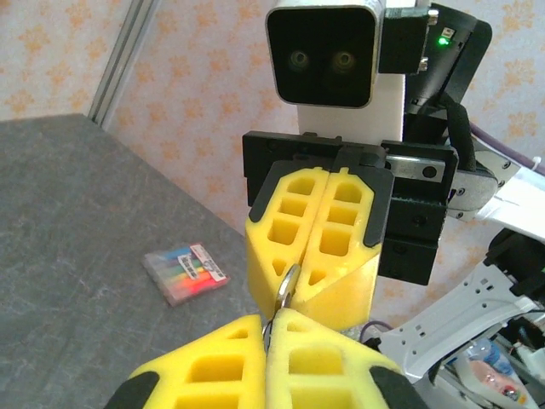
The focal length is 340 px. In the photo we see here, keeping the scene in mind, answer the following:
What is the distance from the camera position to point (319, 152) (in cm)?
15.8

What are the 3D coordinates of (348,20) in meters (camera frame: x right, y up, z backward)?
(0.028, 0.064, -0.116)

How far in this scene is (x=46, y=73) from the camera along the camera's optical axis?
0.640 meters

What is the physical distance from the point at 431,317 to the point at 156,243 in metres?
0.463

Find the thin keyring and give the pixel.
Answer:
[289,289]

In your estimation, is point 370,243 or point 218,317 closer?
point 370,243

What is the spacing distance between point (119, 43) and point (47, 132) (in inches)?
10.02

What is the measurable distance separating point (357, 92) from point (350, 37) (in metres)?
0.022

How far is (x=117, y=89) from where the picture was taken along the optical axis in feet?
2.626

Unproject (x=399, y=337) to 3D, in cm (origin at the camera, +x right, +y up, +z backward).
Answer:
(19.6, -19.8, -49.7)

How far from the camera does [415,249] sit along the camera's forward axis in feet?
0.531

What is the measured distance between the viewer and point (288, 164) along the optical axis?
0.147 metres

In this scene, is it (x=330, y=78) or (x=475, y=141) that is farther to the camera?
(x=475, y=141)

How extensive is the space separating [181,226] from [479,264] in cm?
51.9

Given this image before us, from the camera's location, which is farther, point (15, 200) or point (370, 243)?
point (15, 200)

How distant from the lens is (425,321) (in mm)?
479

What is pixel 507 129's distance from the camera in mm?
636

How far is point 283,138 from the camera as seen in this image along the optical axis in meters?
0.163
